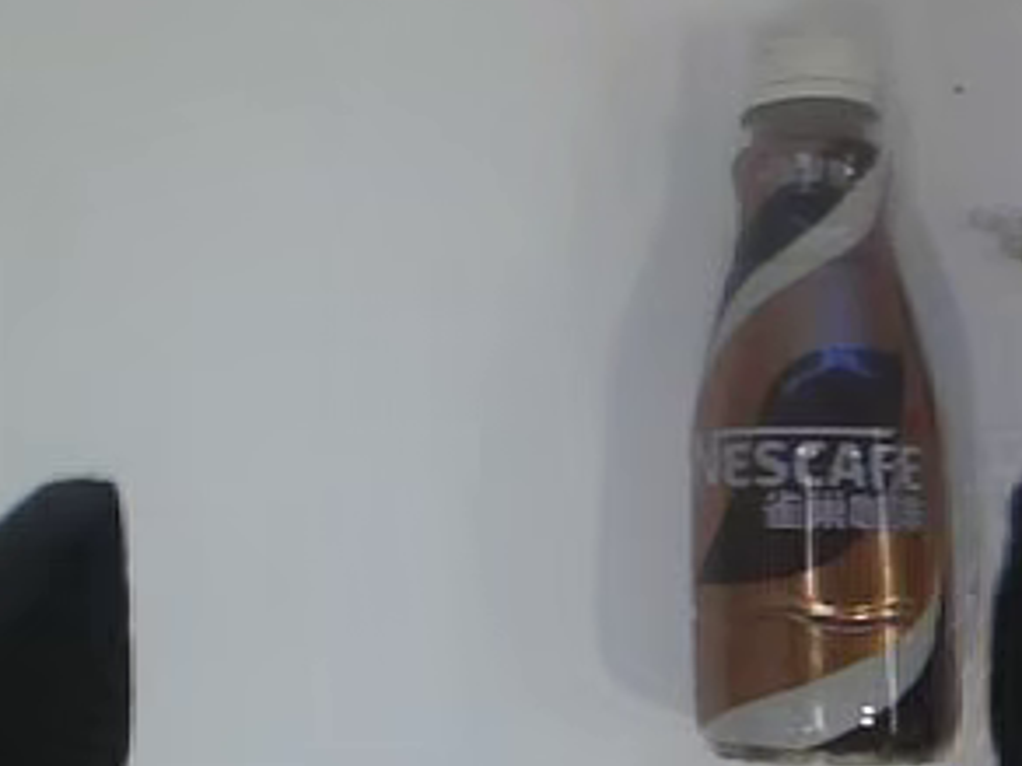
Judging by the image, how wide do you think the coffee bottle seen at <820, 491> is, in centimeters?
Approx. 5.1 centimeters.
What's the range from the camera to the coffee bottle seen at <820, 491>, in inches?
Approx. 14.5 inches.
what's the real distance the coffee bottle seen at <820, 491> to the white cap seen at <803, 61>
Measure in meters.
Approx. 0.102 meters.
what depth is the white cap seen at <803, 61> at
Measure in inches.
Approx. 16.1 inches.
